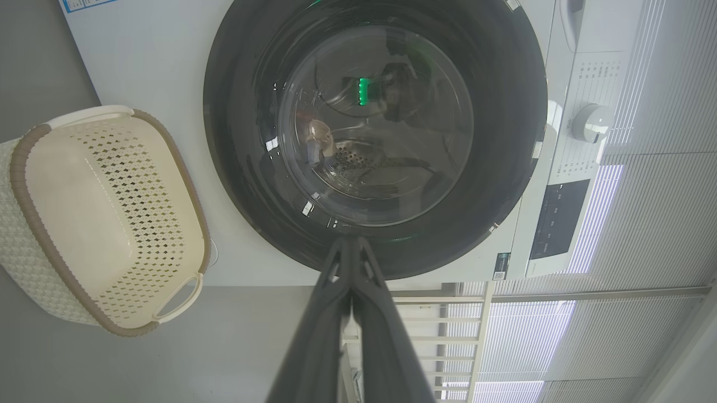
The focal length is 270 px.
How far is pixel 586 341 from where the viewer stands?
79.9 cm

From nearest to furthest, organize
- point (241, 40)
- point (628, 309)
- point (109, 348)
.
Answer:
point (241, 40) < point (109, 348) < point (628, 309)

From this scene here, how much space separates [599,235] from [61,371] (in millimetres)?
1068

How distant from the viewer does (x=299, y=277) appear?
578 millimetres

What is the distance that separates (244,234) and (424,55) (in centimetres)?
44.1

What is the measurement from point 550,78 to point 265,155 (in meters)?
0.434

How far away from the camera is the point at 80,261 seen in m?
0.425

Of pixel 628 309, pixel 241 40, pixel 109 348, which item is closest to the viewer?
pixel 241 40

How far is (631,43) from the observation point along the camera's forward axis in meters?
0.358

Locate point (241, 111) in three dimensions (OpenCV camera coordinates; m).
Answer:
(-0.173, -0.153, 0.394)

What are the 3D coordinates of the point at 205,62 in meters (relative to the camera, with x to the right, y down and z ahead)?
(-0.232, -0.230, 0.401)

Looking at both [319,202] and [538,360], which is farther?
[538,360]

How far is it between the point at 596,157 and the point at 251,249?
643mm

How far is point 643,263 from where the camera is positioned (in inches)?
26.19

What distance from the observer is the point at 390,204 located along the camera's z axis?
47.5 cm

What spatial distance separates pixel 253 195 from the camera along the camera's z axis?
0.444m

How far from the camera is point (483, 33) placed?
33.5 cm

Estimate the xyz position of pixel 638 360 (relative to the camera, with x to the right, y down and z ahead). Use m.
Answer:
(0.884, 0.460, 0.822)

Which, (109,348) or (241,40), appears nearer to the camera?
(241,40)

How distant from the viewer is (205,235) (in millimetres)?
523

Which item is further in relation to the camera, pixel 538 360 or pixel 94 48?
pixel 538 360

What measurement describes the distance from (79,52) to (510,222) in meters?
0.790

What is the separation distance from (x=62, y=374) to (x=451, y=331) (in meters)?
0.829
